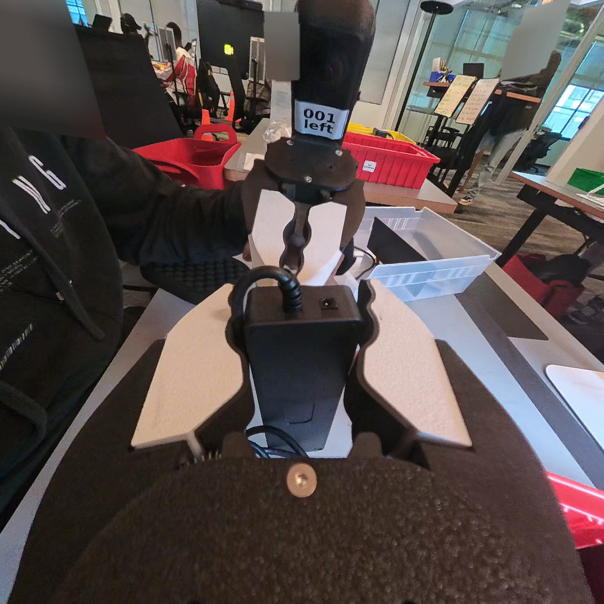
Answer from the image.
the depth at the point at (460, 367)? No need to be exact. Maybe 8 cm.
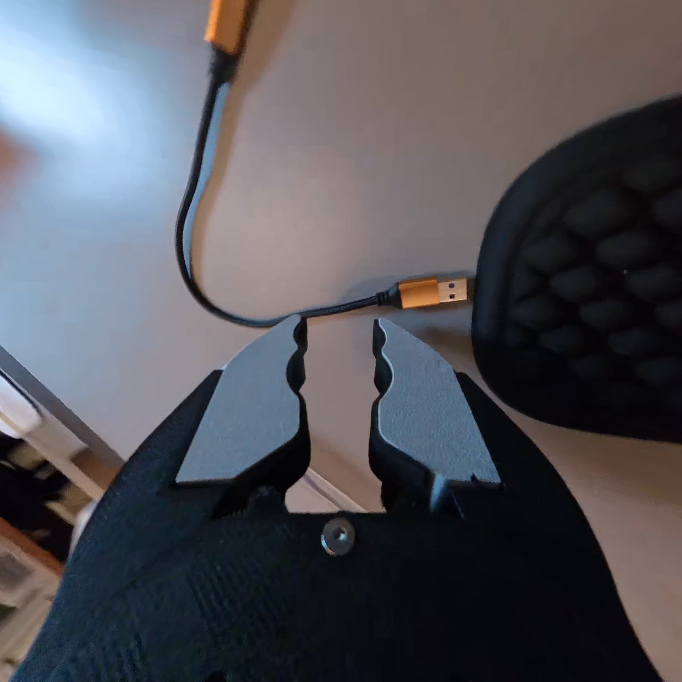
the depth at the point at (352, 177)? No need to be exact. Maybe 13 cm.
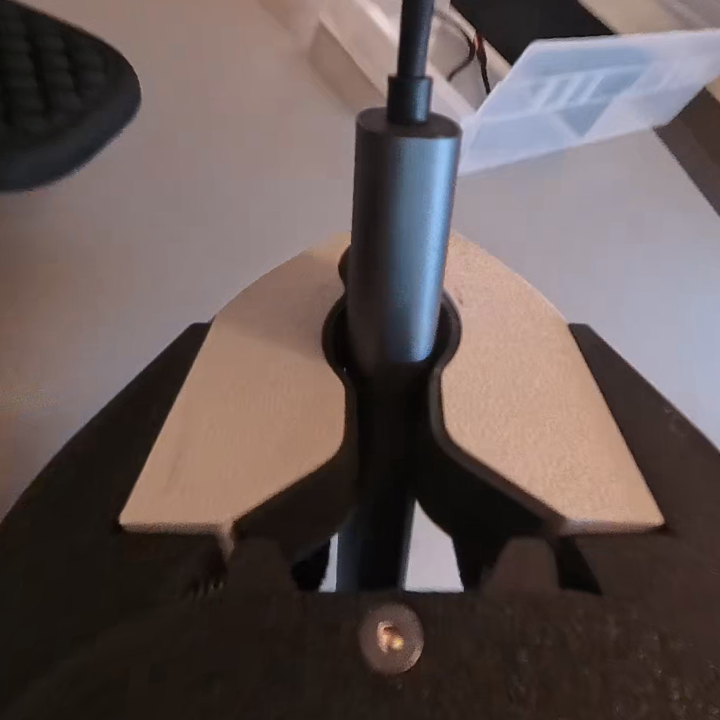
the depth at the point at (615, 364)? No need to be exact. Maybe 8 cm.
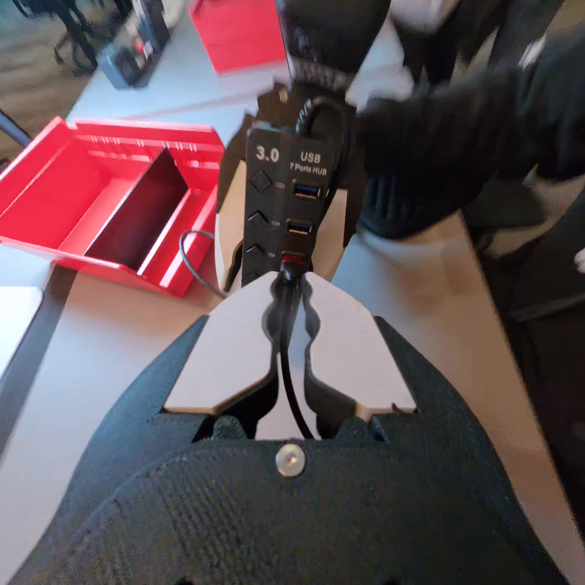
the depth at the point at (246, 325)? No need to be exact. Maybe 9 cm.
